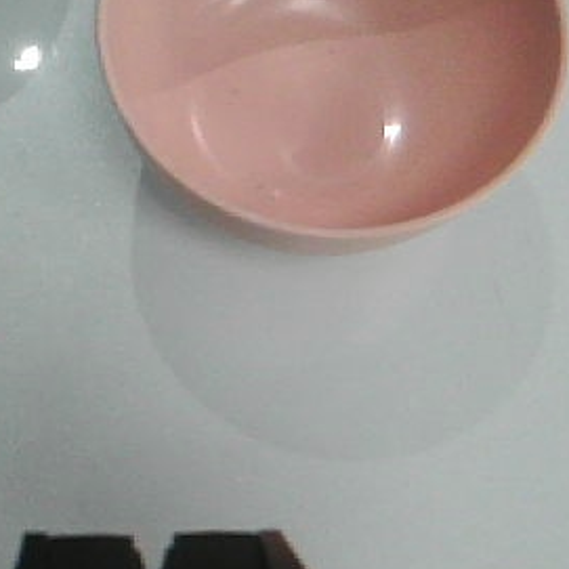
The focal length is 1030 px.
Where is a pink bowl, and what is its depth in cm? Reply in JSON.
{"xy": [334, 26], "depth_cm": 35.2}
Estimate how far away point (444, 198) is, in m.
0.294
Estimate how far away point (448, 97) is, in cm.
32.9
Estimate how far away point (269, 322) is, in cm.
33.3
